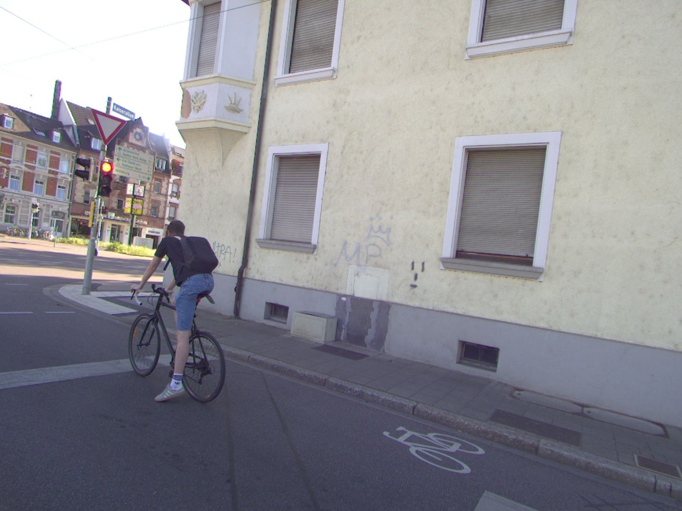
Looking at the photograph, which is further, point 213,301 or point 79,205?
point 79,205

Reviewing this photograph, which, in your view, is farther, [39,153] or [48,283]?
[39,153]

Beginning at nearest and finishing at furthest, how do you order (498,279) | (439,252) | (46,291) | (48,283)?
(498,279), (439,252), (46,291), (48,283)

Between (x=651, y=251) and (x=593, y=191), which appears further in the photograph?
(x=593, y=191)

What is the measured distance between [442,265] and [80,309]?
23.8ft

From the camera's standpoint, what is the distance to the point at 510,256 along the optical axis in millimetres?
6499

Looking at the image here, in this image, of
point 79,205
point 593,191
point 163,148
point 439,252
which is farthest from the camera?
point 163,148

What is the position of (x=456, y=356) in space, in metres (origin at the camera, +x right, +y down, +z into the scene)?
(1.81, 1.51, 6.52)

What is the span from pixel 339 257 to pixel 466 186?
2556 millimetres

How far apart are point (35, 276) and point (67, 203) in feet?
163

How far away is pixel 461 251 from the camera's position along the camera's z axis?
6.89 m

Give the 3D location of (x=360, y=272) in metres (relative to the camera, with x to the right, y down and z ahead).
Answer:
(0.36, 0.29, 7.63)

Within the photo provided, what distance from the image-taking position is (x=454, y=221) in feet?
22.3

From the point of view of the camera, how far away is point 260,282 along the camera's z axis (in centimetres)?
876

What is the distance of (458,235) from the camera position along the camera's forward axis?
271 inches

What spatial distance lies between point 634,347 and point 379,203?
4.27 m

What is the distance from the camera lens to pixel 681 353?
16.9 feet

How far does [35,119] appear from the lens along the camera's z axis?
178 feet

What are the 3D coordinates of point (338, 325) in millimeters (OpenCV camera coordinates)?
(-41, 1242, 7686)

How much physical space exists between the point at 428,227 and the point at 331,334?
2488 mm

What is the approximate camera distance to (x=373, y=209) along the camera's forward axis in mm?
7572

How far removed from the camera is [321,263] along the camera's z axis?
8.06 meters

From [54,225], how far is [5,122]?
12296 mm
